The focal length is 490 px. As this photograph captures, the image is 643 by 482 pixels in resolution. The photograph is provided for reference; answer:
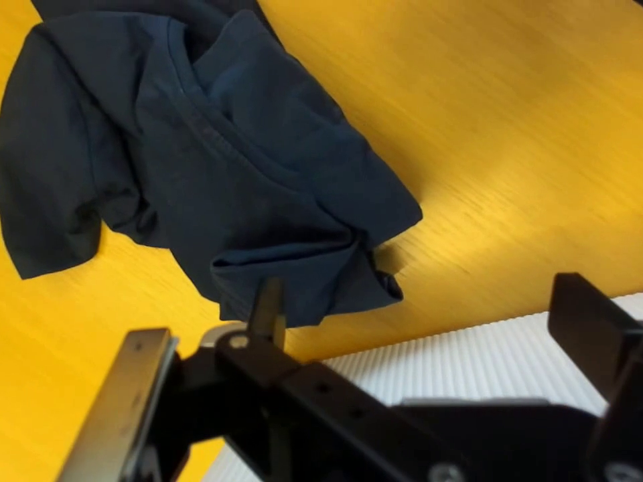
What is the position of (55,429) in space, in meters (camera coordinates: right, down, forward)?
(-0.259, 0.184, 0.484)

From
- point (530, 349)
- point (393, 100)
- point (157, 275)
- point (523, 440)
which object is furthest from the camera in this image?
point (157, 275)

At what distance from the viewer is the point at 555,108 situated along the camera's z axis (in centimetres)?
33.5

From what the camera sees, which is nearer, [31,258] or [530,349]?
[530,349]

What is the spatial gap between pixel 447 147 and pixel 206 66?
176 millimetres

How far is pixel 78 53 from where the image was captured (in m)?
0.352

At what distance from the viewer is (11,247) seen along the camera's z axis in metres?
0.407

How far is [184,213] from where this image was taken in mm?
348

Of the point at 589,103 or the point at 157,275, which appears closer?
the point at 589,103

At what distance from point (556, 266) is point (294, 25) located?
261 millimetres

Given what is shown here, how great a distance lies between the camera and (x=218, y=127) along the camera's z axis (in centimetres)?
31.8

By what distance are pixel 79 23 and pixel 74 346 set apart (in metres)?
0.279

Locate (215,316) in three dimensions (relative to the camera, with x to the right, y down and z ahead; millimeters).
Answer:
(-90, 65, 422)

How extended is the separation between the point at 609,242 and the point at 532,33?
0.511 ft

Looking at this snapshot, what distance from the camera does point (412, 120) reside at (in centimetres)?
35.7

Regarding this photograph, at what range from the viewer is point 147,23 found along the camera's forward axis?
1.114ft

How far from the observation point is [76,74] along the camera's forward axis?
1.180 feet

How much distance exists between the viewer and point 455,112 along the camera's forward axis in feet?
1.146

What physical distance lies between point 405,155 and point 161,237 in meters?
0.201

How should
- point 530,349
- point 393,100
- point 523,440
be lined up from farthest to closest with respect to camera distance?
point 393,100
point 530,349
point 523,440

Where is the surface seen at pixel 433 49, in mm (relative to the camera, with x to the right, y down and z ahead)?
(78, -134, 343)

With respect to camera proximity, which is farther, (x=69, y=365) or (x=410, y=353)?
(x=69, y=365)

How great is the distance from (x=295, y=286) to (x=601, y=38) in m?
0.261
